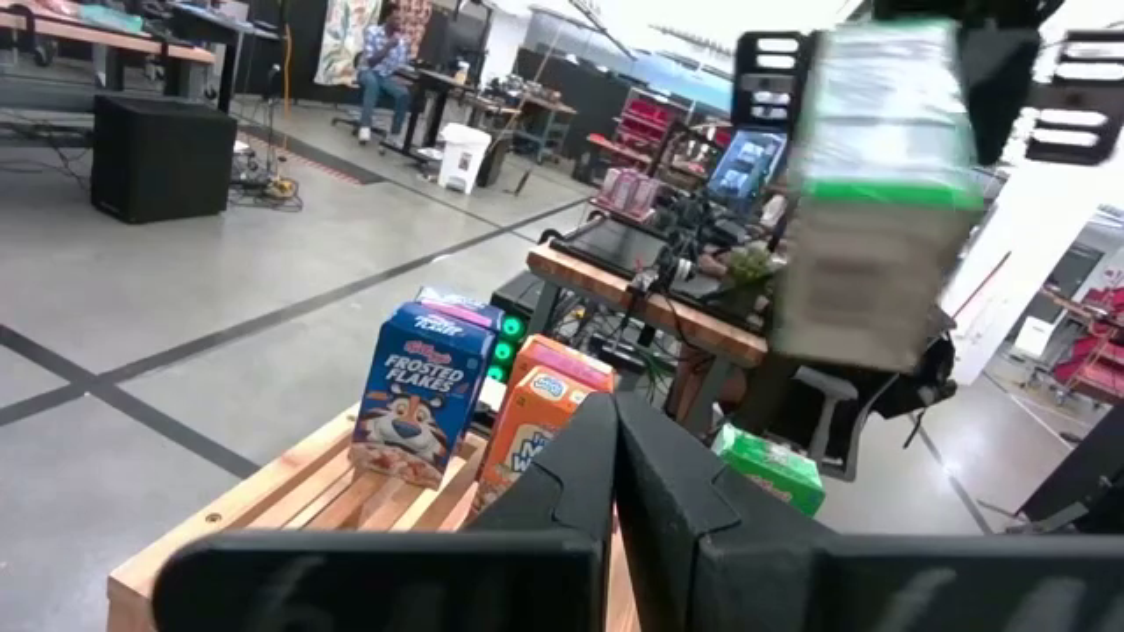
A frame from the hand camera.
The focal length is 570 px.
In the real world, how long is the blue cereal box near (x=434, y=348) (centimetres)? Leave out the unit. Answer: 12.9
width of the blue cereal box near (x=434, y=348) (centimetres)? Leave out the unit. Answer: 7.5
